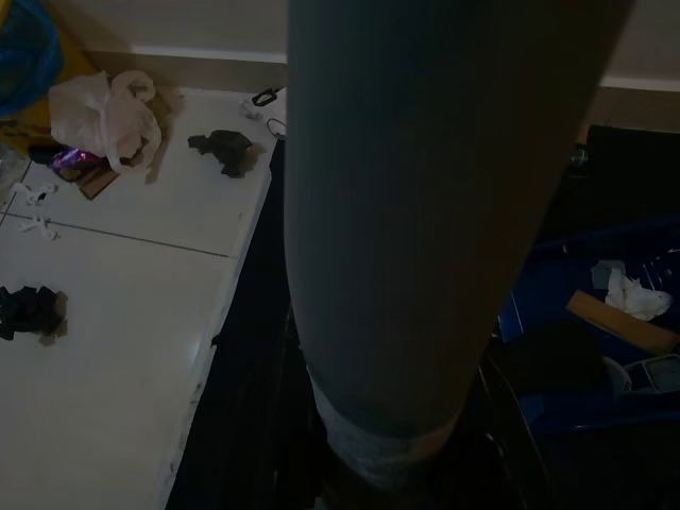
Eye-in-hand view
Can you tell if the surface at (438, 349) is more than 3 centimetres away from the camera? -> yes
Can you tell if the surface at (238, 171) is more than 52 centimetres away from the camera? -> yes
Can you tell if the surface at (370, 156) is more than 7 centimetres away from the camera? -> no
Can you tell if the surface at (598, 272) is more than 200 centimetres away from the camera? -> no
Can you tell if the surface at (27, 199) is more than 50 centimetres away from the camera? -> yes
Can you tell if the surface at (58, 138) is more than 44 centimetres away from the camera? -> yes
